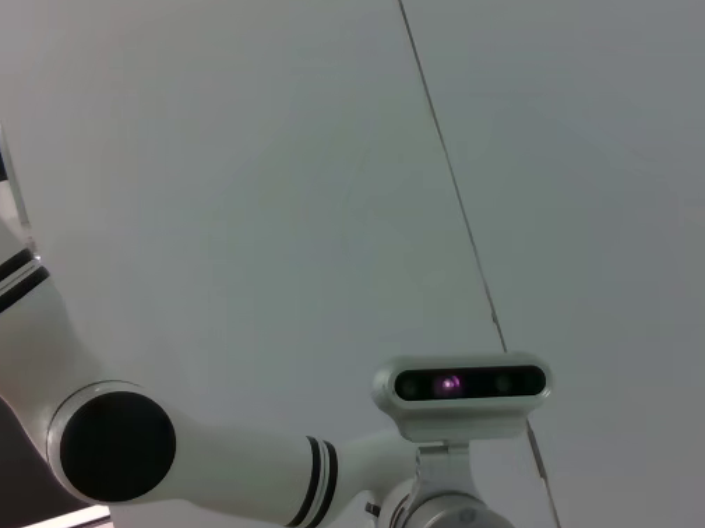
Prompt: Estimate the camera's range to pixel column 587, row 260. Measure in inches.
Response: 30.6 in

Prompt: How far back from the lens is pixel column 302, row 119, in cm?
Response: 79.7 cm

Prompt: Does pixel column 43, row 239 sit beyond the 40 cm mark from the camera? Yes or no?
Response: yes

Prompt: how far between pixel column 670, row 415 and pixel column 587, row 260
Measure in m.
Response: 0.161 m

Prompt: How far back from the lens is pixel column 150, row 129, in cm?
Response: 80.7 cm

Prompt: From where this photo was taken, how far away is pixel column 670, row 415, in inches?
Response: 30.2 in

